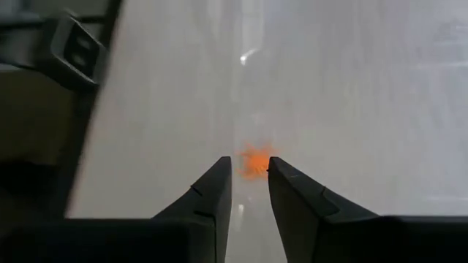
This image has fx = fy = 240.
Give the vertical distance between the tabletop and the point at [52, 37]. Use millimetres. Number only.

53

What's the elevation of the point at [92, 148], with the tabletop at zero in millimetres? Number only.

0

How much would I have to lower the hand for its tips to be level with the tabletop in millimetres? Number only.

68

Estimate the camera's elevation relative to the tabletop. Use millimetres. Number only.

177

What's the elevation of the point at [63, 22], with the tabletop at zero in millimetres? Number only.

52

